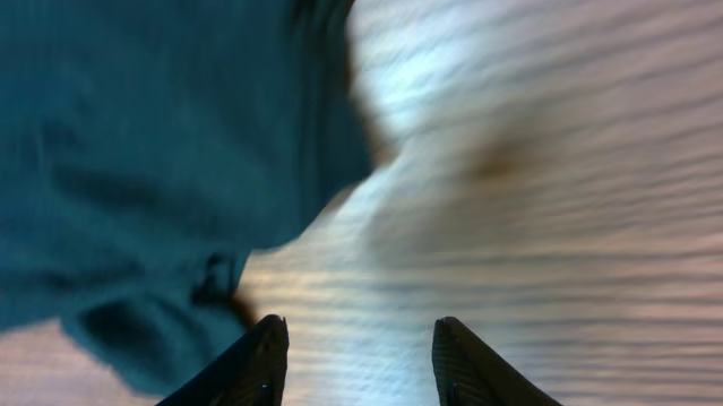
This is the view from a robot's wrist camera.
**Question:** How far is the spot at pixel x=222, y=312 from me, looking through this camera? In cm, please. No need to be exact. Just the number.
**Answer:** 18

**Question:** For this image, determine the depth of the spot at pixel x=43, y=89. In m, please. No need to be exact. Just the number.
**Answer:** 0.17

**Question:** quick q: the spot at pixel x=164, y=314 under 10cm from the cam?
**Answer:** No.

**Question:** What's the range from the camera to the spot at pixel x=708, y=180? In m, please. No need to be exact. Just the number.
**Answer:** 0.12

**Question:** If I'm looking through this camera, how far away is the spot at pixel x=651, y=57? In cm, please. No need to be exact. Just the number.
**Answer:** 12

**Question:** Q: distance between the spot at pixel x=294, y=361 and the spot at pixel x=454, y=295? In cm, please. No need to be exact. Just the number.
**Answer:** 8

